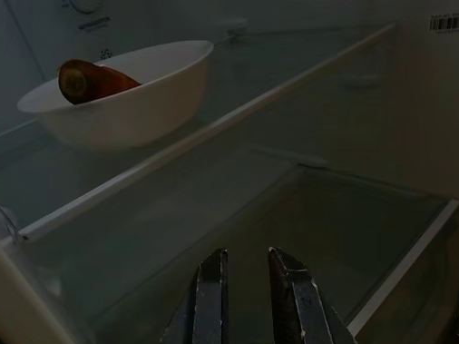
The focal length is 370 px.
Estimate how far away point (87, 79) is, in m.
0.245
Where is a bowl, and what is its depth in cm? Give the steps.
Pixel: (133, 117)
Edge pixels: (49, 130), (206, 71)
Size in pixels = sqrt((206 - 49)^2 + (130 - 71)^2) = 168 px
Real size: about 12.6 cm
Depth = focal length * real size / size in pixels = 370 * 12.6 / 168 = 27.8 cm
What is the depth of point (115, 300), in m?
0.494
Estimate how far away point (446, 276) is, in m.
0.584
